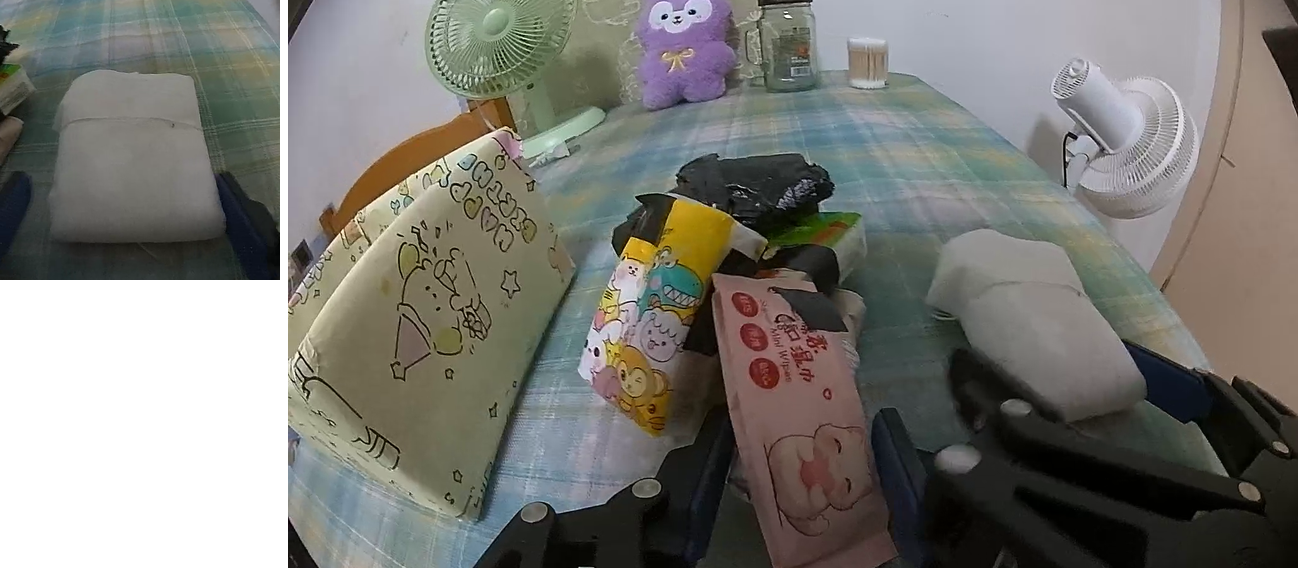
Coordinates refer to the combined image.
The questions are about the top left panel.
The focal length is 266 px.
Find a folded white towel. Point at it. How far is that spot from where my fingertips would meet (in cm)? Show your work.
Where the fingertips would meet: pixel (122, 177), depth ~ 12.9 cm
Folded white towel: pixel (134, 153), depth ~ 10.9 cm
Forward = object depth - fingertip depth = 10.9 - 12.9 = -2.0 cm
Right of the fingertips ~ 0.5 cm
Down from the fingertips ~ -1.6 cm
Total distance = sqrt(forward**2 + right**2 + down**2) = sqrt((-2.0)**2 + 0.5**2 + (-1.6)**2) = 2.6 cm
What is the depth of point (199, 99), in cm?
15.6
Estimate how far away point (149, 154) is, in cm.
10.8
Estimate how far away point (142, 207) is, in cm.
9.5
